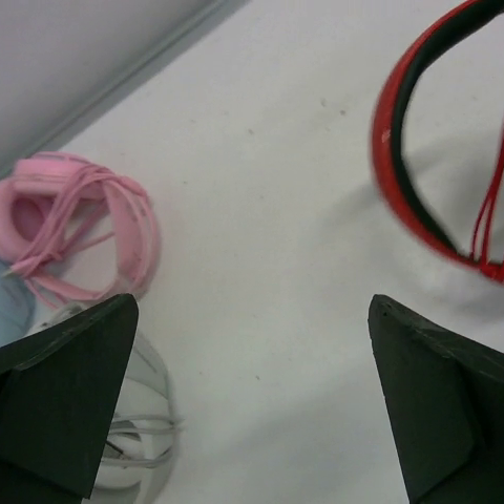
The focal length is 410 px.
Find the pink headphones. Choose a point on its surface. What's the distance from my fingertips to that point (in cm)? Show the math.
Where the fingertips would meet: at (250, 302), depth: about 14.9 cm
Pink headphones: at (24, 214), depth: about 49.1 cm
Ahead = object depth - fingertip depth = 49.1 - 14.9 = 34.2 cm
Right of the fingertips: about -28.6 cm
Down from the fingertips: about -6.8 cm
Distance = sqrt(ahead^2 + right^2 + down^2) = sqrt(34.2^2 + (-28.6)^2 + (-6.8)^2) = 45.1 cm
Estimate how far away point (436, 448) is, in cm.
9.2
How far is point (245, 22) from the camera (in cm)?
51.0
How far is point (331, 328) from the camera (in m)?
0.410
